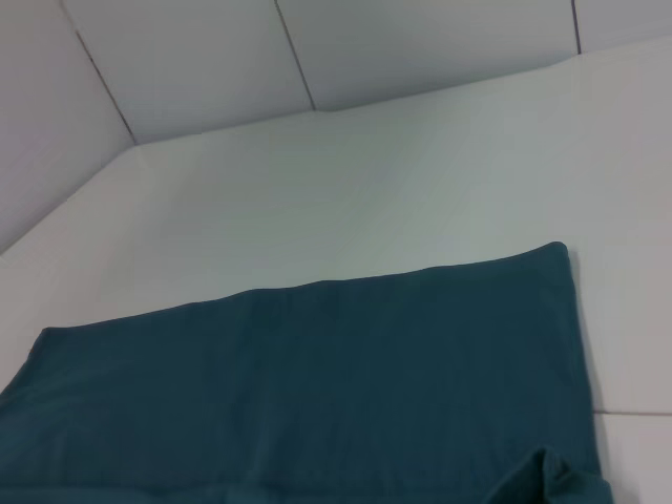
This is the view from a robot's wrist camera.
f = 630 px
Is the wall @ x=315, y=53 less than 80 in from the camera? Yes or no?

yes

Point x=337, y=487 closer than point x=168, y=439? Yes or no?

yes

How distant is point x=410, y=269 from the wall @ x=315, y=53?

19.5 in

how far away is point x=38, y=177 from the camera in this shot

40.2 in

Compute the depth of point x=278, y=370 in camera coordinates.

19.8 in

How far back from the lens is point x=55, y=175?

41.3 in

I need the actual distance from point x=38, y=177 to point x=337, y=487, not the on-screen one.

32.9 in

